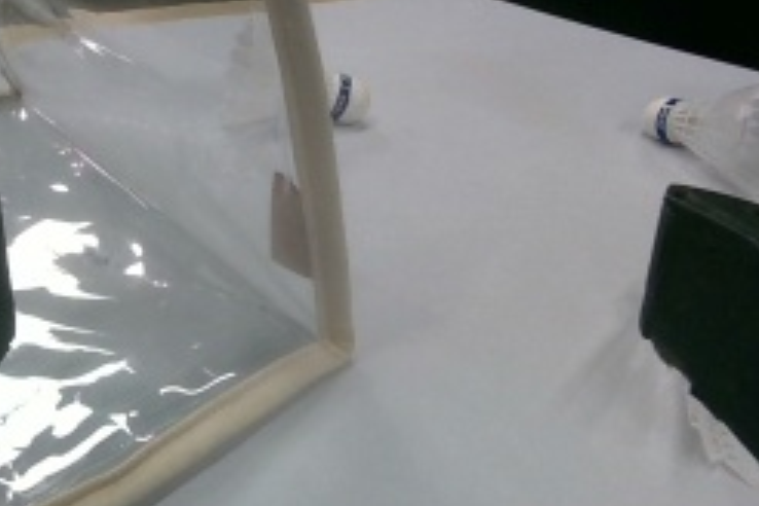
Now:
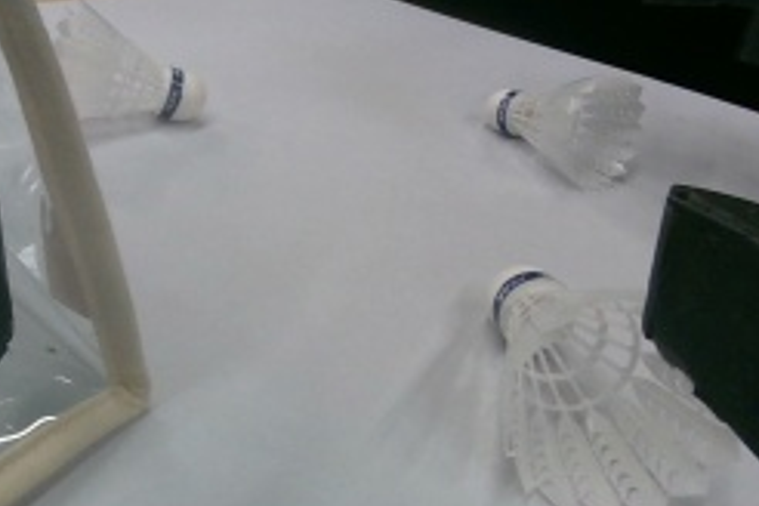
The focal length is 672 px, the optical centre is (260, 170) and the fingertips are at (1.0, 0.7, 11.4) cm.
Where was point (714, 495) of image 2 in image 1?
out of view
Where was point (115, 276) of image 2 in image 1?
[339, 239]
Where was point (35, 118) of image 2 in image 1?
[293, 102]
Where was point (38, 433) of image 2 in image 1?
[265, 370]
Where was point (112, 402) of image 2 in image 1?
[322, 352]
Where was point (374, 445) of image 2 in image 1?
[557, 409]
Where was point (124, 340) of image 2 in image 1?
[339, 299]
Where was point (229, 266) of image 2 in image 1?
[407, 250]
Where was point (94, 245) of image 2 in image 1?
[326, 211]
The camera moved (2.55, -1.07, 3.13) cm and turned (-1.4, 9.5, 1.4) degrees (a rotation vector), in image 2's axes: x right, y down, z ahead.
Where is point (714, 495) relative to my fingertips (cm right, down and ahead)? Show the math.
Same point in image 1: out of view, so can't triangulate
Depth ≈ 19.0 cm
Right of the camera ≈ 13.0 cm
Down from the camera ≈ 9.3 cm
From the fingertips = (right, down, depth) - fingertips = (13.0, 9.3, 19.0) - (1.0, 0.7, 11.4) = (12.0, 8.6, 7.6) cm
Would the fingertips close on that exact spot? no
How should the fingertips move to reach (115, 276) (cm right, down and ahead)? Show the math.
Same point in image 1: (339, 239)
Lens distortion: small
With the camera's turn undone = (339, 239) rotated by (1.4, -9.5, -1.4) degrees = (229, 221)
Parallax in x = 229 - 115 = 114 px
Pixels from centre = 229 - 260 = -31 px
Depth = (focal length * move right - pixels from centre * move ahead) / parallax = (672 * 2.55 - (-31) * 3.13) / 114 = (1713.6 - (-97.03)) / 114 = 1810.63 / 114 = 15.9 cm
Right of the camera = (x - centre x) * depth / focal length = (115 - 260) * 15.9 / 672 = -3.4 cm
Down from the camera = (y - centre y) * depth / focal length = (276 - 170) * 15.9 / 672 = 2.5 cm
From the fingertips = (right, down, depth) - fingertips = (-3.4, 2.5, 15.9) - (1.0, 0.7, 11.4) = (-4.4, 1.8, 4.5) cm
Would the fingertips close on that exact spot? no
